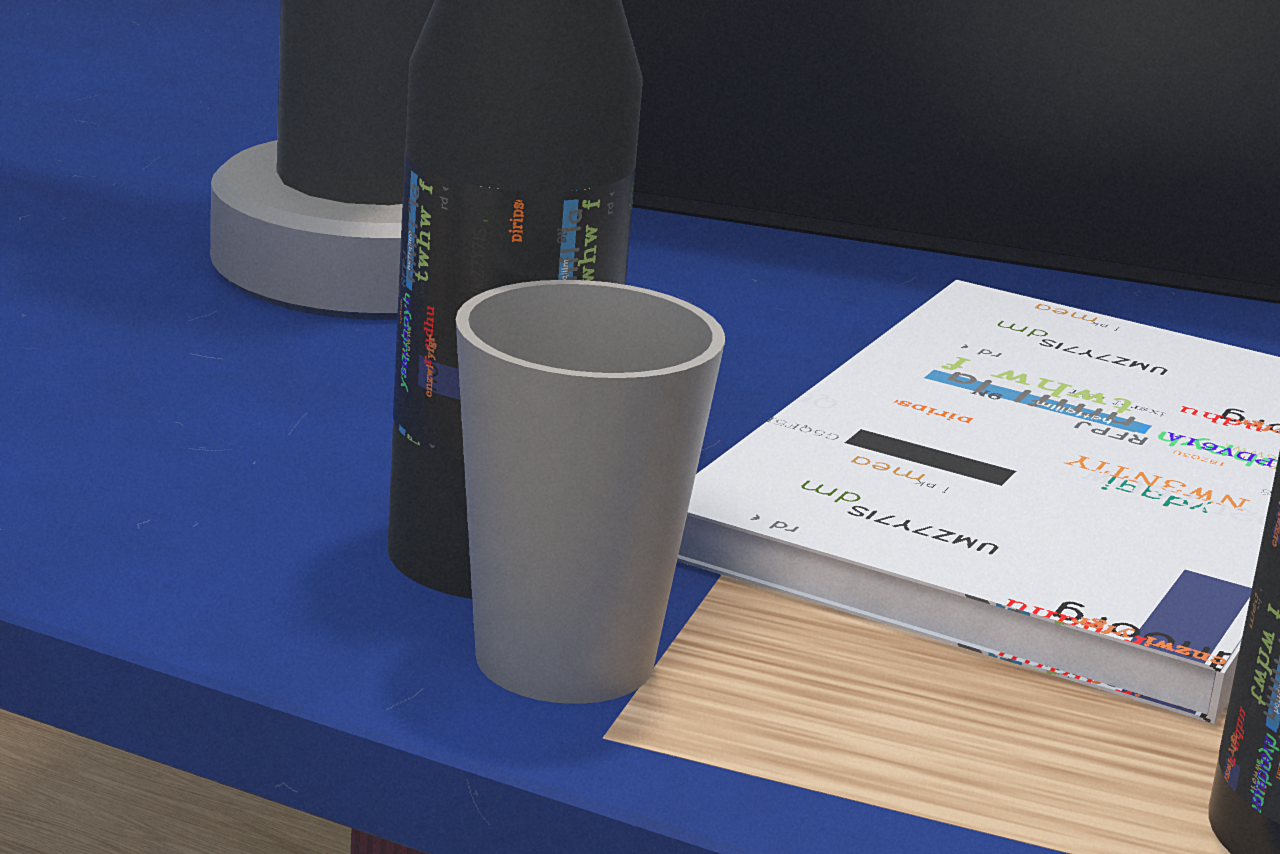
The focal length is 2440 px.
Q: From the camera's point of view, is the book @ (x=1018, y=493) more than 200 cm away? (yes/no)
A: no
Q: How far is the cup @ (x=578, y=476) from me, looking through this camera? Reply in plain English.
A: That's 57 cm.
Q: Is point (x=792, y=727) further back in the scene than the laptop @ (x=977, y=129)? (yes/no)
A: no
Q: What's farther from the viewpoint: point (x=503, y=302) or point (x=406, y=13)? Reply in plain English.
A: Point (x=406, y=13).
Q: I want to know how far point (x=1210, y=612) is from the camera. Reply in plain English.
A: Around 64 cm.
Q: Tell me the distance from the camera to point (x=381, y=328). Reply in plain English.
A: Roughly 83 cm.
Q: Between the laptop @ (x=977, y=129) and the cup @ (x=578, y=476), how far is it? Reply in plain English.
A: Close to 39 cm.
Q: How far is point (x=1113, y=359) from me, looking through this camera? Reply in plain English.
A: Looks like 81 cm.
